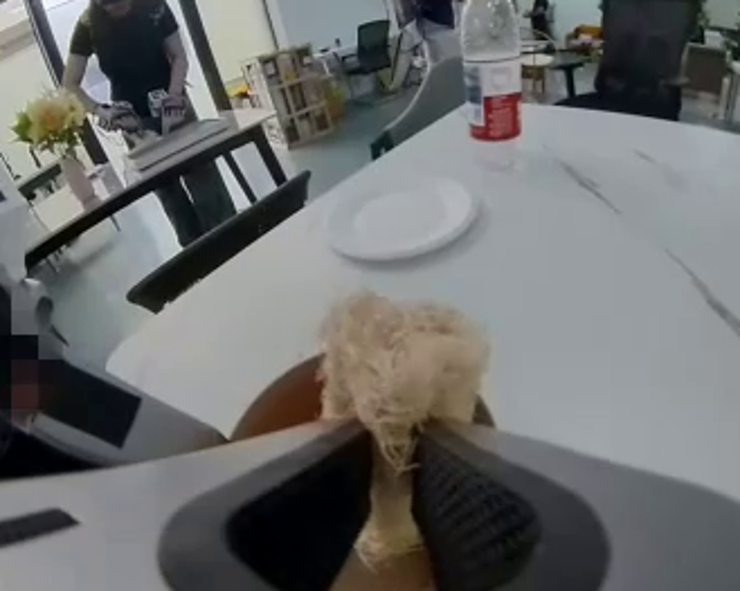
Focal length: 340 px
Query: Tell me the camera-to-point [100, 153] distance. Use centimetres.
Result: Roughly 289.0 centimeters from the viewpoint.
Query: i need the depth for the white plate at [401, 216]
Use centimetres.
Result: Roughly 32.6 centimeters.
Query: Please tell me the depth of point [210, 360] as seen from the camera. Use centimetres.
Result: Approximately 25.4 centimeters.
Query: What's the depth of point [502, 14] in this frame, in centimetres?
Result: That's 24.5 centimeters.
